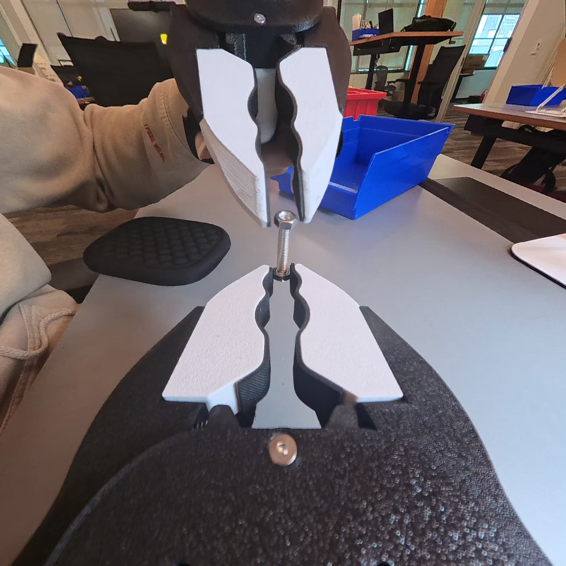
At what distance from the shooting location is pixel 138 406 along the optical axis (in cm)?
6.1

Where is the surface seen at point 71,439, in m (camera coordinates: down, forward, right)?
(0.109, 0.165, -0.147)

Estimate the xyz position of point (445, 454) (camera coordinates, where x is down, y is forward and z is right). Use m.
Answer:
(0.038, 0.052, 0.036)

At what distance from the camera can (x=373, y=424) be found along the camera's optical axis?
0.058 m

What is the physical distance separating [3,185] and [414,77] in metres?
3.604

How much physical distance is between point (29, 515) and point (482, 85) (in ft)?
23.873

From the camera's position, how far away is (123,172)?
29.6 centimetres

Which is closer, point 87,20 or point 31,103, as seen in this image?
point 31,103

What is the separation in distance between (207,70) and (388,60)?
6.653m

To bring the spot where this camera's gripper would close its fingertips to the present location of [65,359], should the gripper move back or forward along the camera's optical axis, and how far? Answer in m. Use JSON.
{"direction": "forward", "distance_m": 0.066}

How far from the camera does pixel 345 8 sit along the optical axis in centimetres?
489.6

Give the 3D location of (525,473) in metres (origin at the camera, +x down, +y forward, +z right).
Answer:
(0.118, 0.147, 0.150)

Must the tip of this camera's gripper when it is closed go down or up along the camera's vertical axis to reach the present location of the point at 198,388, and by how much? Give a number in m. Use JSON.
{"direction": "down", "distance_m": 0.037}

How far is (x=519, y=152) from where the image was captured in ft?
10.906

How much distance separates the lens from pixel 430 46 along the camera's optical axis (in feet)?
10.660

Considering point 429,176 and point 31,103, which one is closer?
point 31,103

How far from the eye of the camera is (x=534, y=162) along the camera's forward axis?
1.626m

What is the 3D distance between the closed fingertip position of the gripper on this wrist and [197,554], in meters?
0.119

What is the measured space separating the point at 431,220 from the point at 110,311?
0.464 meters

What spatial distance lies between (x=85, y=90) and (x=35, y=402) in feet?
15.453

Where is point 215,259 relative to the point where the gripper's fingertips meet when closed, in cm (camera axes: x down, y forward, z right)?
(-2.2, 15.6, -8.4)

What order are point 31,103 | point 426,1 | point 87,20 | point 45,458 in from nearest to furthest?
point 45,458, point 31,103, point 87,20, point 426,1

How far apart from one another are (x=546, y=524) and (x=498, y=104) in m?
2.659

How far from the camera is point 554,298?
254 millimetres

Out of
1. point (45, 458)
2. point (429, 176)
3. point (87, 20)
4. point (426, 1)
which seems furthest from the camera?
point (426, 1)

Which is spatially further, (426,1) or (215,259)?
(426,1)

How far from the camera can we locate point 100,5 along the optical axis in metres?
4.421
